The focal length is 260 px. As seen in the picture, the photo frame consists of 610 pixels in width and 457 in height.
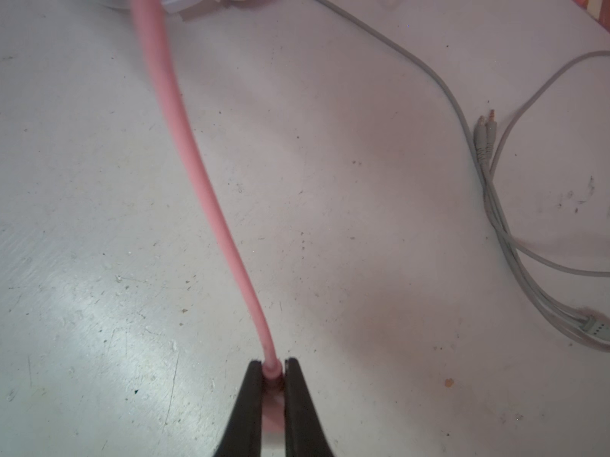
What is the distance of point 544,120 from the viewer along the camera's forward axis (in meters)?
0.280

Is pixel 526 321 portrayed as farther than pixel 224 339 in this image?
Yes

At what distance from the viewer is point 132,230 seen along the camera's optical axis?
7.42 inches

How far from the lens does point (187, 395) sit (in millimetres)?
181

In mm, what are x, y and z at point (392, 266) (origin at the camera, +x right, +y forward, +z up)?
(71, 227, -30)

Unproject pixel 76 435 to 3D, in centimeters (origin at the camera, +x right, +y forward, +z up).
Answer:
(-16.2, 16.3, -13.7)

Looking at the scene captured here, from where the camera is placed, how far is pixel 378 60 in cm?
25.4

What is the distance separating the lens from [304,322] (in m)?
0.206

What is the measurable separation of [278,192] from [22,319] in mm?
212

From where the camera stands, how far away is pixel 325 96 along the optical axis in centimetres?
23.7

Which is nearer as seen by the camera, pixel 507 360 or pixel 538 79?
pixel 507 360

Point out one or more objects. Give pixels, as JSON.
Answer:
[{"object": "pink cord", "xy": [196, 166]}]

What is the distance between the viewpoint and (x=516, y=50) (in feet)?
0.939

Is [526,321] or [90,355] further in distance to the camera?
[526,321]

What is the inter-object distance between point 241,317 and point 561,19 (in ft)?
1.403

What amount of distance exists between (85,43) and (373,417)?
0.377 meters

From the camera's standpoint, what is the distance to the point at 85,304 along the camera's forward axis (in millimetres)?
175

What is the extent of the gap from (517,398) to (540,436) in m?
0.031
